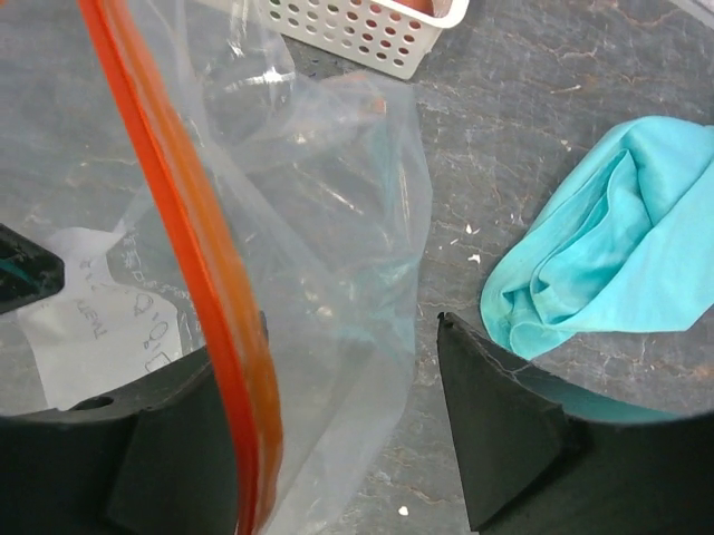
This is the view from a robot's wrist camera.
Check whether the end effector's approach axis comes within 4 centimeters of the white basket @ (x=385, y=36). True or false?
true

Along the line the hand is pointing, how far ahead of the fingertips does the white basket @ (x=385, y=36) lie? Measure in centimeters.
25.8 centimeters

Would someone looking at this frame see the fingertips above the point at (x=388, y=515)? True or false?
true

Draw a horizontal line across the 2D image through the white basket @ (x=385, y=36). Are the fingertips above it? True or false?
false

